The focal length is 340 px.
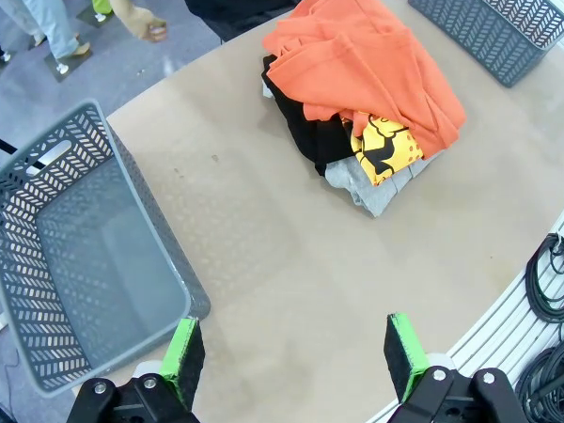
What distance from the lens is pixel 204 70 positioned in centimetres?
52.8

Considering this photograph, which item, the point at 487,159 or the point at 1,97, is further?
the point at 1,97

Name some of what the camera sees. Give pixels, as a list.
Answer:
- grey mesh basket [43,175]

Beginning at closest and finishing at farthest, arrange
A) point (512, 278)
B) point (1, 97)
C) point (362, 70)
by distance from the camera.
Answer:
point (362, 70) < point (512, 278) < point (1, 97)

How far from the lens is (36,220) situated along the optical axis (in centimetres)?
45.0

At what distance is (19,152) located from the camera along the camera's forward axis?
1.157 feet

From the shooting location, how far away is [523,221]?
432mm

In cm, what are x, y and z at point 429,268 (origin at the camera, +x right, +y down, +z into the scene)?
(19.5, 7.5, 41.8)

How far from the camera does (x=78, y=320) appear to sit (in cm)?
40.5

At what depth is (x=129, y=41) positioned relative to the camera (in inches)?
68.44

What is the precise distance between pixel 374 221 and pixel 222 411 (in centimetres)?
31.7

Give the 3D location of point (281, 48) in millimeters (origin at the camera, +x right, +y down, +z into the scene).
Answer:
(-1, -197, 379)

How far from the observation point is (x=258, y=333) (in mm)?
401

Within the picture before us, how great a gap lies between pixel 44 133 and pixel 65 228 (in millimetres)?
157

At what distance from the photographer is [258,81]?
515 mm

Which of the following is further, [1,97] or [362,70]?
[1,97]

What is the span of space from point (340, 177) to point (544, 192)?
1.196 ft

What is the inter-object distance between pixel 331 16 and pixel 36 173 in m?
0.45
